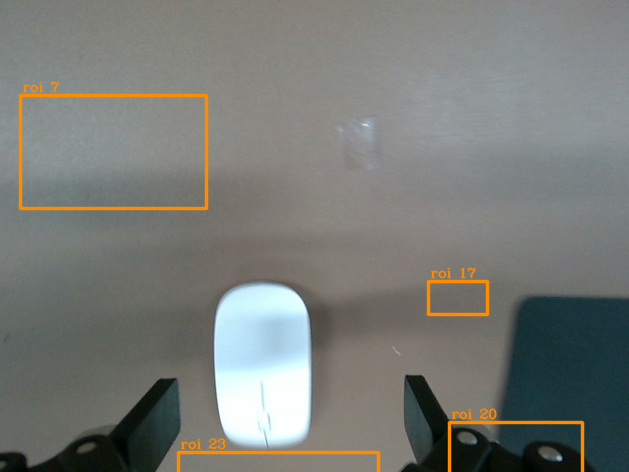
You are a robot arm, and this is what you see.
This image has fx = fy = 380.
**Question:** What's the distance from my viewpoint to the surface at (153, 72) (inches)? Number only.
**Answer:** 8.2

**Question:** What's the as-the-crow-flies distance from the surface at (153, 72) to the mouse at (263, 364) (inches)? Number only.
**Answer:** 7.3

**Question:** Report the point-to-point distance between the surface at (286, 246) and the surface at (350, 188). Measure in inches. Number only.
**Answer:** 2.1

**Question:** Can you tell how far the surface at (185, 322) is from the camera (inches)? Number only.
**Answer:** 9.5

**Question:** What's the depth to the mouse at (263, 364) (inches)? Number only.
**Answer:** 9.7

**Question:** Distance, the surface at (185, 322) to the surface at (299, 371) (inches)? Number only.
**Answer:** 3.1

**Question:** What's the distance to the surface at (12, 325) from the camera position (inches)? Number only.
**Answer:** 9.4

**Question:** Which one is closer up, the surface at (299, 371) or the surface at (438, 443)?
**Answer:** surface at (438, 443)

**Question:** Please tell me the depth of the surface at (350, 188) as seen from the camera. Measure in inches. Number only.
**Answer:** 9.0

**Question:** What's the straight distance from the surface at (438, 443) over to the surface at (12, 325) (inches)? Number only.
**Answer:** 10.3

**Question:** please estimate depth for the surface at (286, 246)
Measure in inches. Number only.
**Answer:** 9.2

